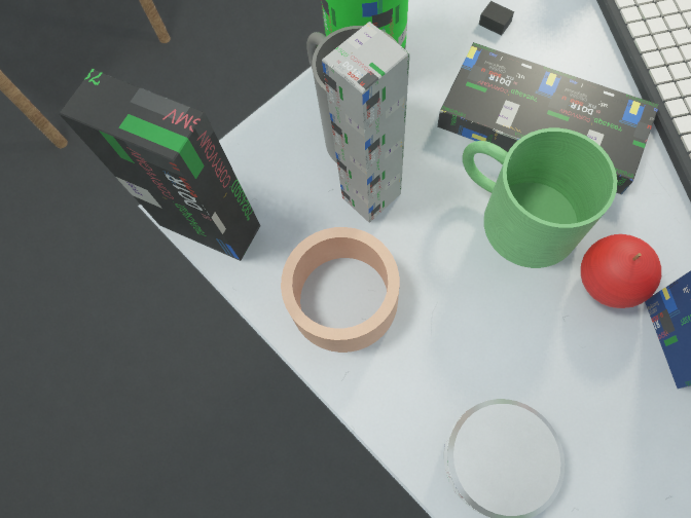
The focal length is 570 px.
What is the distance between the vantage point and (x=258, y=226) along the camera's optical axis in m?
0.522

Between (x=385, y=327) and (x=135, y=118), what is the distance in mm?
240

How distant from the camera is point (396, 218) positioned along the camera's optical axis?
1.712 ft

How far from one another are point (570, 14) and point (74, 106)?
0.489m

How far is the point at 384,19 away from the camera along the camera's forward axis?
47.6 centimetres

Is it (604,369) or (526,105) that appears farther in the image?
(526,105)

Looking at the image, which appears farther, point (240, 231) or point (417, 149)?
point (417, 149)

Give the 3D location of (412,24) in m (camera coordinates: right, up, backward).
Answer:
(0.071, 0.246, -0.599)

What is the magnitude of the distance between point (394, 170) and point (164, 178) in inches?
7.22

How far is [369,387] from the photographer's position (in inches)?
18.50

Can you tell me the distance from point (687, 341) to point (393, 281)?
0.228m

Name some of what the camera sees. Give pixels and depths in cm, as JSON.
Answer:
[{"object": "box", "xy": [165, 160], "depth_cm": 35.8}]

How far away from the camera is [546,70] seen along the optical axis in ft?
1.757

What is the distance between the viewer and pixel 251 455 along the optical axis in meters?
1.138

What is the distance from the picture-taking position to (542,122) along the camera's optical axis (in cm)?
51.6

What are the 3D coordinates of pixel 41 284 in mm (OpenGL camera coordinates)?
(-675, -56, -1294)

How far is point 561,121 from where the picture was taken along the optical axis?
0.515 m
